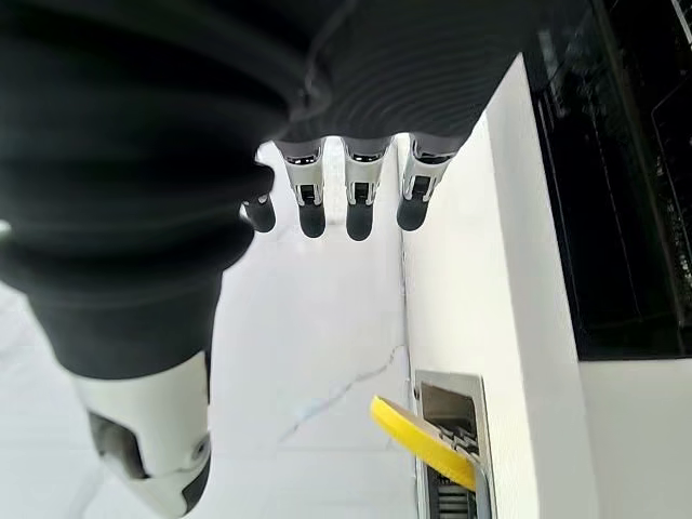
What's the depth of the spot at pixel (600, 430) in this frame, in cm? 29.8
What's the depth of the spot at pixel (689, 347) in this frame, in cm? 31.0
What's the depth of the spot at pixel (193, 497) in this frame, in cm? 10.0
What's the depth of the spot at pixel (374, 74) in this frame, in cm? 6.6
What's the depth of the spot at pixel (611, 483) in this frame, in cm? 28.7
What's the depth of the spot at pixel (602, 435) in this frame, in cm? 29.7
